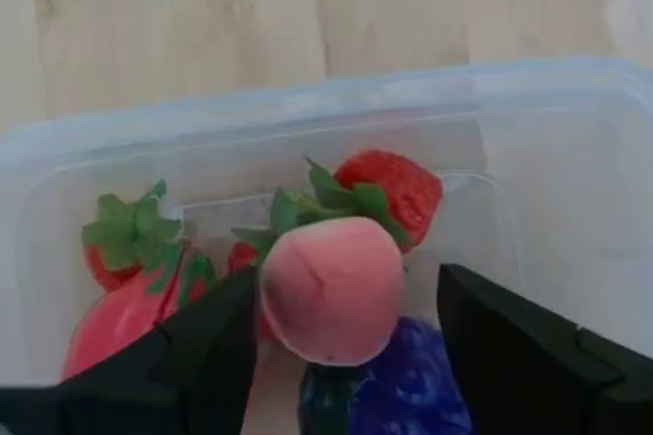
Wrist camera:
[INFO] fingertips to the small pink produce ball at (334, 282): 5 mm
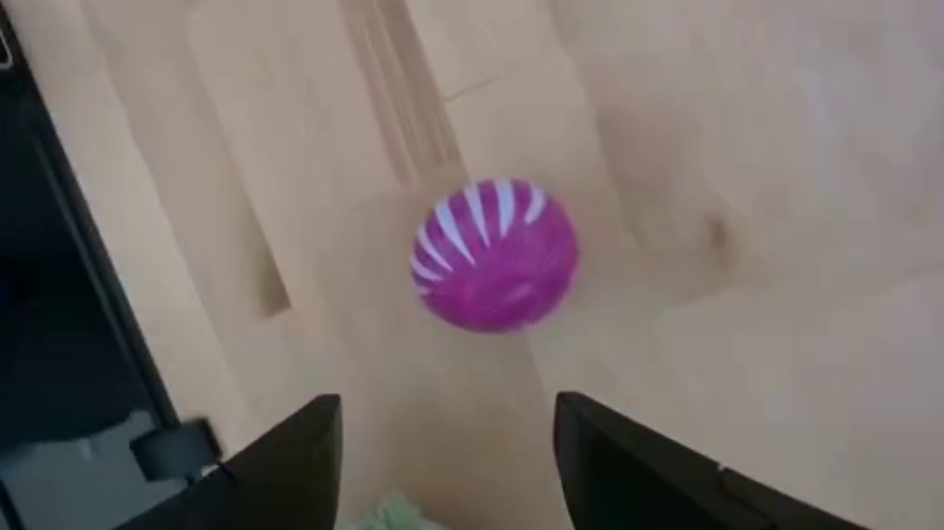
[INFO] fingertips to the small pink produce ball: 76 mm
